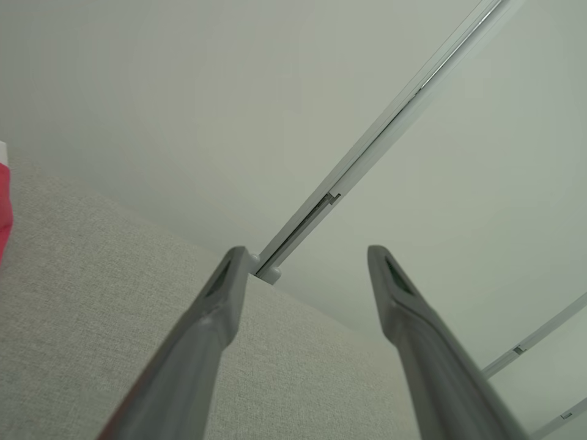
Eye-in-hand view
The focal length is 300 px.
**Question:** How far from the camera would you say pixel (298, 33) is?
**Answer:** 59.4 cm

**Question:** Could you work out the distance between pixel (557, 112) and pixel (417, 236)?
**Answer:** 46.0 cm

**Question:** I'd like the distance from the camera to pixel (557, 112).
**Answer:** 69.3 cm

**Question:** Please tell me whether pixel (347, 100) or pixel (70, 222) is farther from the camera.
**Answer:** pixel (347, 100)

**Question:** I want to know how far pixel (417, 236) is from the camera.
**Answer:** 82.0 cm

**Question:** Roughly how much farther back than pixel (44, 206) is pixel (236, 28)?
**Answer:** 27.5 cm

